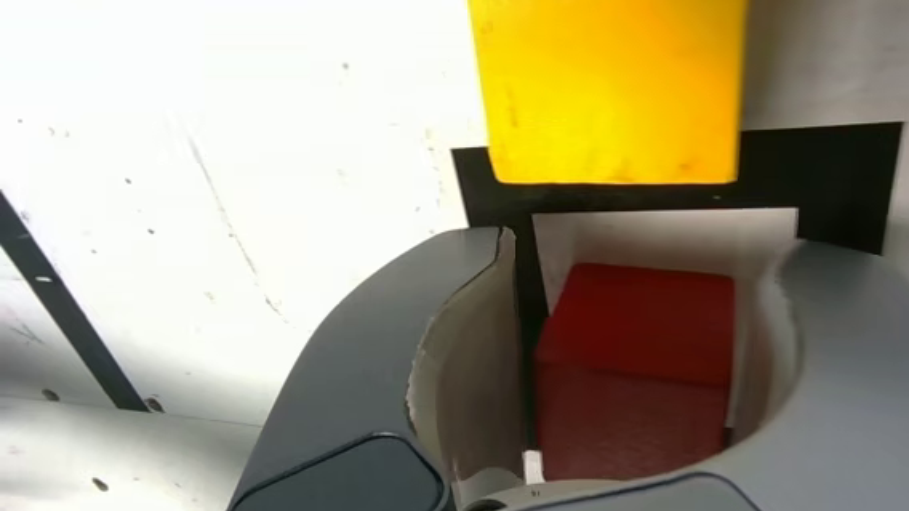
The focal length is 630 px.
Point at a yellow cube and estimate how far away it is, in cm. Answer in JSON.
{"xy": [605, 10], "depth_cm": 8.9}
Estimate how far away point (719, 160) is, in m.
0.096
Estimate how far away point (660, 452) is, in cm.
13.2
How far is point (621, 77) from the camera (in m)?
0.094
